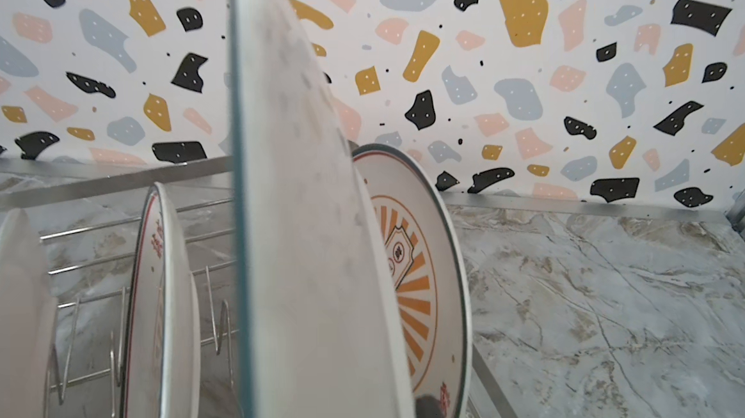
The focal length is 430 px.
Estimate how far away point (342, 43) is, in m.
0.41
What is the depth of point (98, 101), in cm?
43.9
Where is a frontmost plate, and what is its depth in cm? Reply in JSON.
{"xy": [409, 211], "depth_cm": 24.4}
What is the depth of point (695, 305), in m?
0.40
